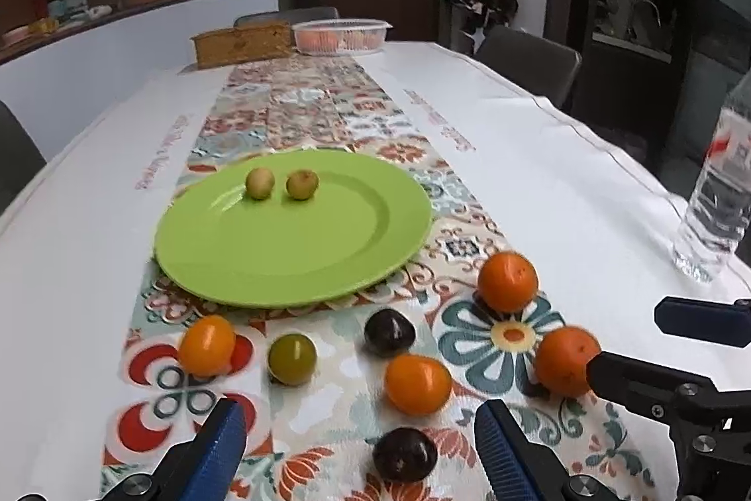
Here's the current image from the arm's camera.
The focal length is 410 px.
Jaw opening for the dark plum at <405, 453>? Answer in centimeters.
2.9 cm
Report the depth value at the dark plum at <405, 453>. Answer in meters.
0.166 m
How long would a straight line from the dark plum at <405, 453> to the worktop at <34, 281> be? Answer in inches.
13.9 in
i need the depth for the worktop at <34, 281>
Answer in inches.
11.4 in
